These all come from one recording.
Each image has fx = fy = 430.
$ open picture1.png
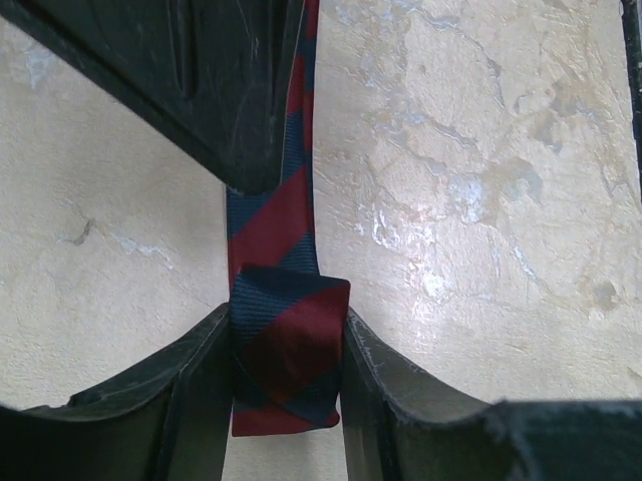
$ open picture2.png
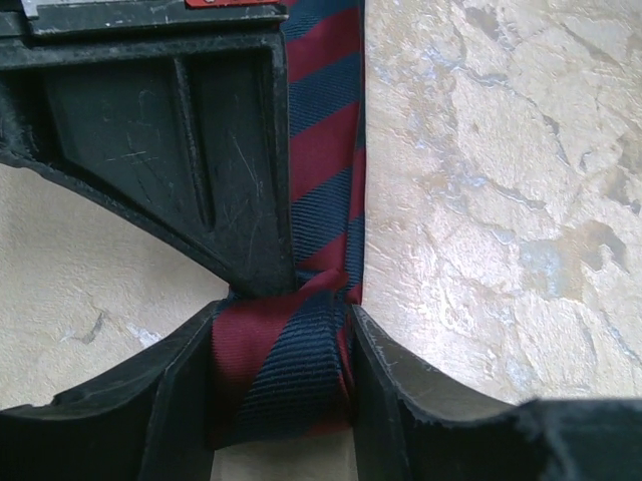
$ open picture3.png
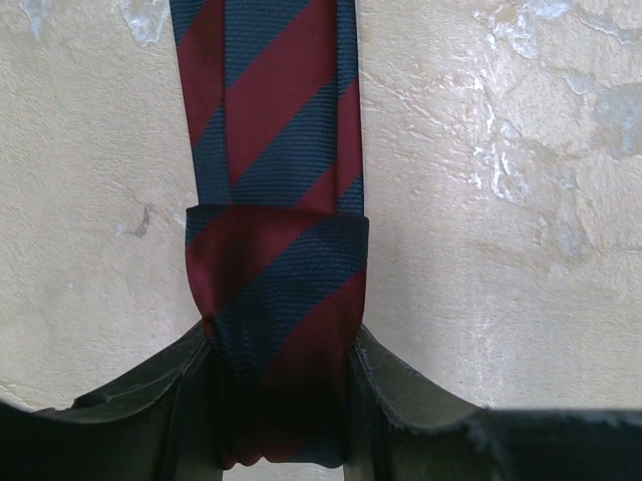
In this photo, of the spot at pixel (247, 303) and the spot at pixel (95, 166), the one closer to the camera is the spot at pixel (247, 303).
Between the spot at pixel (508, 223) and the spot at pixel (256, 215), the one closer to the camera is the spot at pixel (256, 215).
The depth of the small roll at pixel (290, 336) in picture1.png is 0.122 metres.
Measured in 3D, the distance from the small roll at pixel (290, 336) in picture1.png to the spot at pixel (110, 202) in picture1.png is 0.110 metres.
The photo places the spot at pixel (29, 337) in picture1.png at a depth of 0.168 metres.
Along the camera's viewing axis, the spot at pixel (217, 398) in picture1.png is 0.109 metres out.
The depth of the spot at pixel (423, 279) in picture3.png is 0.156 metres.
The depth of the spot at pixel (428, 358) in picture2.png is 0.155 metres.
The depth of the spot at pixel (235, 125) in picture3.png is 0.141 metres.
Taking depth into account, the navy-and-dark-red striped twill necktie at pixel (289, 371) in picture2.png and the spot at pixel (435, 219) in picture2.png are 0.091 metres apart.
